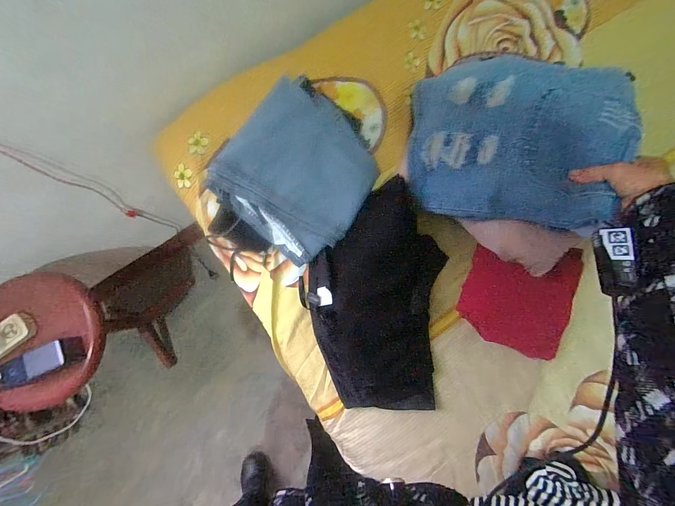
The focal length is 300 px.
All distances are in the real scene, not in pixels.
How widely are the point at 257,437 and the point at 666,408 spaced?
1133mm

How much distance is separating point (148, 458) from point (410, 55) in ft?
4.884

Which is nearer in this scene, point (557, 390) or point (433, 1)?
point (557, 390)

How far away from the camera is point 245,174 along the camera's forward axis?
45.1 centimetres

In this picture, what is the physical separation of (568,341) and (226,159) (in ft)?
2.085

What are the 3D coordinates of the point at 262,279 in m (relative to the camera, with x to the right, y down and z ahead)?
(-0.135, 0.049, 0.537)

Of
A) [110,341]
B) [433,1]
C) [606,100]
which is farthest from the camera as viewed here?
[110,341]

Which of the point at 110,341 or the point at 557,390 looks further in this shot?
the point at 110,341

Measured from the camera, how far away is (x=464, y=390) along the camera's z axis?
52.4 centimetres

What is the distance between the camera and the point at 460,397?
523mm

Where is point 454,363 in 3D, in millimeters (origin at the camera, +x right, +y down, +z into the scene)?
(207, 196, 527)

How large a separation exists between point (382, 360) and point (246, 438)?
84.1 cm

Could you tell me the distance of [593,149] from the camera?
1.263ft

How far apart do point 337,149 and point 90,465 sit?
54.16 inches

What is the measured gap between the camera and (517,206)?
429mm

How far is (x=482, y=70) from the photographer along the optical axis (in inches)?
17.41

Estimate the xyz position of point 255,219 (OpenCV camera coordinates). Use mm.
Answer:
(-136, -54, 490)

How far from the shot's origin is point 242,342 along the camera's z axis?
111.3 cm

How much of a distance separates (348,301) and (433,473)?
12.80 inches

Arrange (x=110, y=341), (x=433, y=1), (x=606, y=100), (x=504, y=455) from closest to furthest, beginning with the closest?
(x=606, y=100), (x=504, y=455), (x=433, y=1), (x=110, y=341)

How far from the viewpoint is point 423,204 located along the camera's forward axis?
48.2 centimetres

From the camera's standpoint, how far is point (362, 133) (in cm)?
56.9

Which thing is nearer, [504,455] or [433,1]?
[504,455]
